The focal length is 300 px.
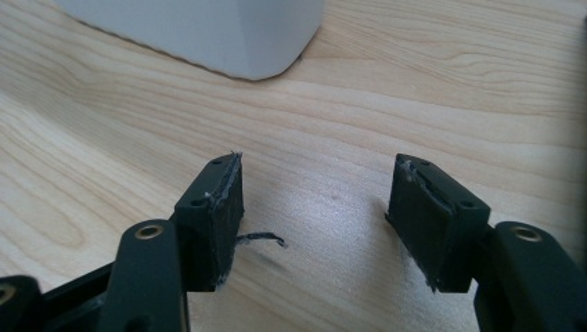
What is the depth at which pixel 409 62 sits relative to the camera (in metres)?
0.150

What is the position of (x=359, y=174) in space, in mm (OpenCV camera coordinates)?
(26, 4, 118)

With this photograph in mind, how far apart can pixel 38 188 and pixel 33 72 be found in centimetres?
7.0

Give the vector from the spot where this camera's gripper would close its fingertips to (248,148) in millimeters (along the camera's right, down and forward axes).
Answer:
(-27, -14, 12)

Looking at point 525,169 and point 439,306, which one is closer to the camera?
point 439,306

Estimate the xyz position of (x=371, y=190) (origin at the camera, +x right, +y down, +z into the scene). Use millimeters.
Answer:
(30, 9, 114)

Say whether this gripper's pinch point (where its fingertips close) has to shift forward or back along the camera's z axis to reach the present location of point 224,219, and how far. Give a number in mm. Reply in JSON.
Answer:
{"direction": "back", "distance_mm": 37}

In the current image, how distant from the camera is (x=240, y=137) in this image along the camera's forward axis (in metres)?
0.127

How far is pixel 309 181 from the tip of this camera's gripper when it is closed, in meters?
0.005

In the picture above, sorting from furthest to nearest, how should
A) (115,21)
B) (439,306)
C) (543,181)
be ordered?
1. (115,21)
2. (543,181)
3. (439,306)

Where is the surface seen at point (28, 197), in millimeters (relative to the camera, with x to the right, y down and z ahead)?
(-101, 12, 113)

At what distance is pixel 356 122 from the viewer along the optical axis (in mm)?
131

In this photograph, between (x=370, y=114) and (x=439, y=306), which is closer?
(x=439, y=306)

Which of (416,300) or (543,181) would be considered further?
(543,181)

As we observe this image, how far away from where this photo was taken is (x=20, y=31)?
0.535 feet

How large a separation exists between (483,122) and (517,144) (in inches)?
0.61

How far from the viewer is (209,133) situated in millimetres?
128

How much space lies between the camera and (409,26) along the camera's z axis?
164 mm

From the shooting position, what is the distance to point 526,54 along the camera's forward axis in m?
0.153

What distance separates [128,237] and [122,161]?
0.231 ft

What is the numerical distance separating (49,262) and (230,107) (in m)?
0.087

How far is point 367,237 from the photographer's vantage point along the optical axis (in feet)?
0.345

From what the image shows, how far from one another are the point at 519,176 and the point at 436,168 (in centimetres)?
6.1

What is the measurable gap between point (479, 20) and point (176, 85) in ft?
0.549

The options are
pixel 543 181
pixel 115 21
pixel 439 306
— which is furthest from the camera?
pixel 115 21

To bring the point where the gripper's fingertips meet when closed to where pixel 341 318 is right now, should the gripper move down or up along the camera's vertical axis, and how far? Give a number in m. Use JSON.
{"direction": "down", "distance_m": 0.041}

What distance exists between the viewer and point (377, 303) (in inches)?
3.72
